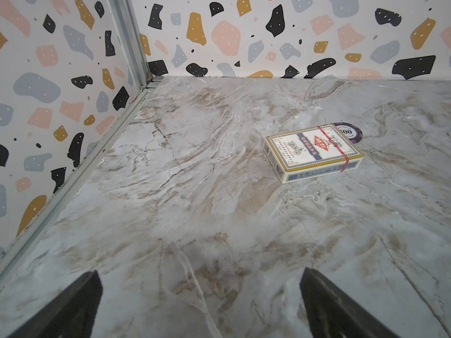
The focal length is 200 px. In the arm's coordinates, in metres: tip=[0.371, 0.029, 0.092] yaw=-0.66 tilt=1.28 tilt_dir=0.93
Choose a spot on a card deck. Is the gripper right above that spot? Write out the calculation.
Card deck: at (311, 152)
Going straight down, the gripper lands at: (212, 323)
Gap right in the image: about 0.121 m
Gap up in the image: about 0.142 m
Image right, in the arm's axes = (cos(yaw), sin(yaw)) = (cos(-0.66), sin(-0.66)) = (0.790, -0.613)
Image up, in the arm's axes = (-sin(yaw), cos(yaw)) = (0.613, 0.790)
Move = gap right * image right + gap up * image up = 0.121 * (0.790, -0.613) + 0.142 * (0.613, 0.790) = (0.183, 0.038) m
Target = tip + move = (0.371, 0.029) + (0.183, 0.038) = (0.554, 0.067) m
Distance to move = sqrt(0.183^2 + 0.038^2) = 0.187 m
Lined up (within 0.02 m)? 0.187 >= 0.02, so no
